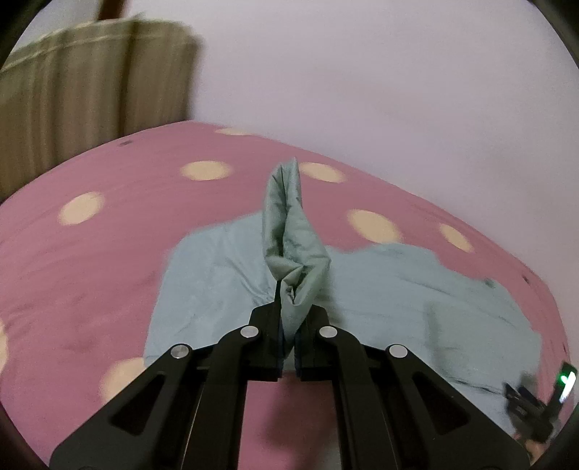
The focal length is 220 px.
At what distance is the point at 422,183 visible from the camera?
59.6 cm

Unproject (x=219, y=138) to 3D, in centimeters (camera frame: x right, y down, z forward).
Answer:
(-22.6, -31.3, 65.6)

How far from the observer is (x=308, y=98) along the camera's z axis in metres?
0.620

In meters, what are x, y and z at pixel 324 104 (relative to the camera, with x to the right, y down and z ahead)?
(0.110, -0.409, 0.612)

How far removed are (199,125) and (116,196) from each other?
21.22 inches

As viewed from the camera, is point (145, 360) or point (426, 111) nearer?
point (145, 360)

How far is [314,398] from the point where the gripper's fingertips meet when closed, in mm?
133

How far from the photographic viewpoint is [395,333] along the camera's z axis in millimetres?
223

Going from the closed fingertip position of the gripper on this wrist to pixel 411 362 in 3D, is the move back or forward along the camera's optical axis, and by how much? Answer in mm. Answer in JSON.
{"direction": "back", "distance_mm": 74}

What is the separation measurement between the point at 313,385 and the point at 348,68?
0.748 metres

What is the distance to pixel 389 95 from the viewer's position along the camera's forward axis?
515 mm

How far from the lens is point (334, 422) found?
155 millimetres

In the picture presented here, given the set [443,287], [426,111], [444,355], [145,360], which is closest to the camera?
[145,360]

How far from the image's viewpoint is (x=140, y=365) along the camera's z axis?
15.5 centimetres

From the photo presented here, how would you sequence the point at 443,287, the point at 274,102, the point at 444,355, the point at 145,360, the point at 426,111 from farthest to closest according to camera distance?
the point at 274,102 > the point at 426,111 > the point at 443,287 > the point at 444,355 > the point at 145,360

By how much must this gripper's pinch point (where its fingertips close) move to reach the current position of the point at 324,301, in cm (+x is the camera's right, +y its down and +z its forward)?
(4.0, 4.0, 11.5)

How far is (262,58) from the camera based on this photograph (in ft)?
1.959

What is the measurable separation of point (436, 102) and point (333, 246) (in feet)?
1.788

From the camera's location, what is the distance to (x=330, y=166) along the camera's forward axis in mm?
618

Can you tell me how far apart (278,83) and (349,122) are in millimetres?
276

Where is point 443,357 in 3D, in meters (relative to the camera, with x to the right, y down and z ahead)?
(0.192, 0.152, 0.200)

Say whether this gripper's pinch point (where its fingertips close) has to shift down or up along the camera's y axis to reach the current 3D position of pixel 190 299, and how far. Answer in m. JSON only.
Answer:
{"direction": "down", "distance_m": 0.033}

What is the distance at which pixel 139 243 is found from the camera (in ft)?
0.898

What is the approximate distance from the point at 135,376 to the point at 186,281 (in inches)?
4.89

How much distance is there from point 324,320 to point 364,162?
0.661 meters

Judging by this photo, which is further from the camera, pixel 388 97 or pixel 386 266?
pixel 388 97

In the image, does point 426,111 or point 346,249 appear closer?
point 346,249
